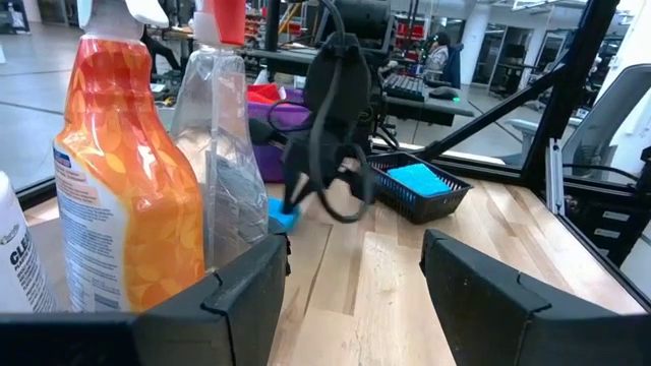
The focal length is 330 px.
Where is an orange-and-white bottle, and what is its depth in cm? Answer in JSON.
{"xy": [121, 174], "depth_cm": 18.9}
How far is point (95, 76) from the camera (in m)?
0.196
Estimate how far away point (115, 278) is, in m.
0.198
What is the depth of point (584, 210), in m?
0.665
